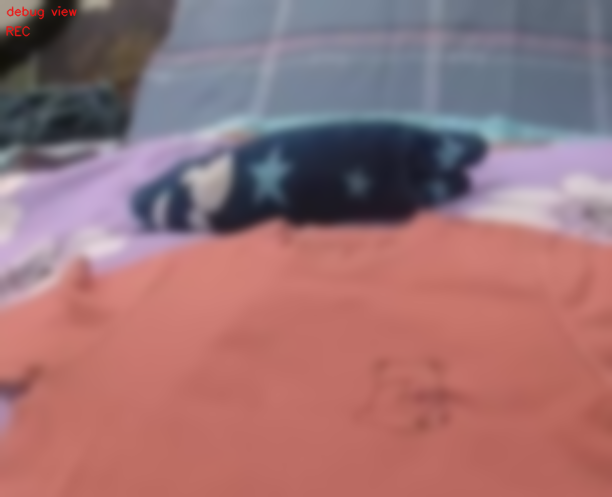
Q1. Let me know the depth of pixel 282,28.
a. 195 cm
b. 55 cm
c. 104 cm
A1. c

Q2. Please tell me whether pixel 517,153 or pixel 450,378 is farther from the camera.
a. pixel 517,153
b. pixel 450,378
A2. a

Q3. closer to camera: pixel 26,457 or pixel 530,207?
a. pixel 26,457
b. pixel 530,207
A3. a

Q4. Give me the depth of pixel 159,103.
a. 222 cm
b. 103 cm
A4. b

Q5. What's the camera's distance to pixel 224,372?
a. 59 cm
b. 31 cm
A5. b

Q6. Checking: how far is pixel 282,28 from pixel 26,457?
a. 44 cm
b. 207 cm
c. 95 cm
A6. c

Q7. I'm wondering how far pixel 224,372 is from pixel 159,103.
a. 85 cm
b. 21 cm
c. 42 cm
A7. a

